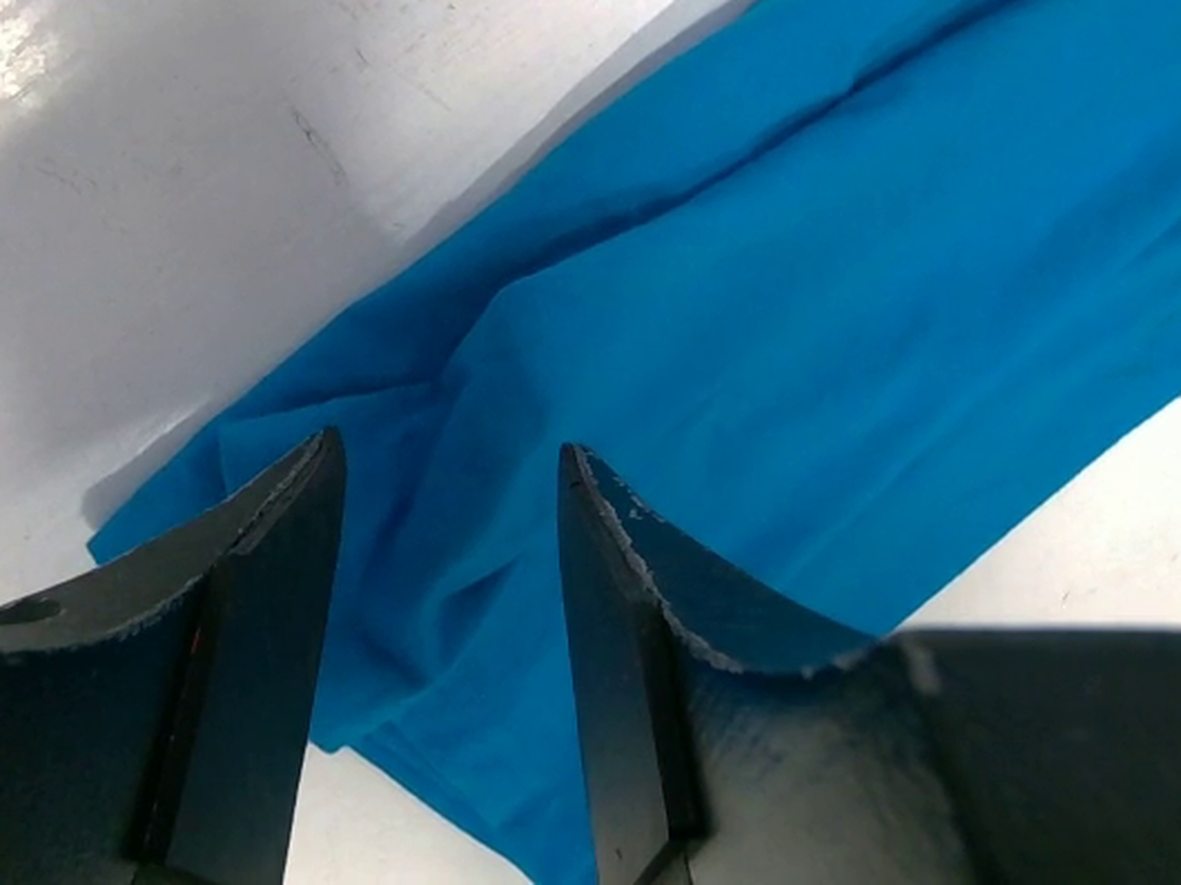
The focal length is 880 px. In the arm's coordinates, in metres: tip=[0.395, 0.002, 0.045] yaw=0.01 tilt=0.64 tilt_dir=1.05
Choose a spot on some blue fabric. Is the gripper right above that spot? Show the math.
Blue fabric: at (861, 273)
Where the gripper would land: (412, 406)
Offset right in the image: about 0.105 m
Offset up in the image: about 0.019 m
Image right, in the arm's axes = (cos(yaw), sin(yaw)) = (cos(0.01), sin(0.01)) = (1.000, 0.010)
Image up, in the arm's axes = (-sin(yaw), cos(yaw)) = (-0.010, 1.000)
Move = offset right * image right + offset up * image up = 0.105 * (1.000, 0.010) + 0.019 * (-0.010, 1.000) = (0.105, 0.020) m
Goal = tip + move = (0.395, 0.002) + (0.105, 0.020) = (0.500, 0.022) m
Length of the move = sqrt(0.105^2 + 0.020^2) = 0.107 m
Lined up (within 0.02 m)? 0.107 >= 0.02, so no
